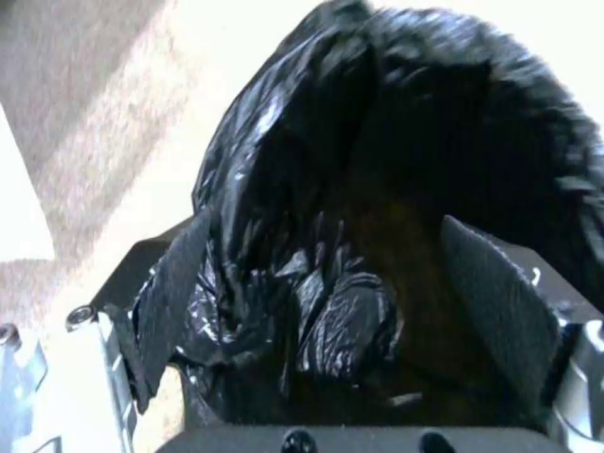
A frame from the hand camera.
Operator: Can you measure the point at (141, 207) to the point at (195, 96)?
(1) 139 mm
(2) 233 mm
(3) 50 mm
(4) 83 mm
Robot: 1
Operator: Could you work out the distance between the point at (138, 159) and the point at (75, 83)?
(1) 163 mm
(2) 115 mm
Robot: 2
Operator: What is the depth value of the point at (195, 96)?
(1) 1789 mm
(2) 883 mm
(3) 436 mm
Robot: 3
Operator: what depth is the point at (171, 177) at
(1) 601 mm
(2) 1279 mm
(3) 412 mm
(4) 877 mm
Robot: 3
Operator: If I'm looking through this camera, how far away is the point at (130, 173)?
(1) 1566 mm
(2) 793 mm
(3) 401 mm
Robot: 3
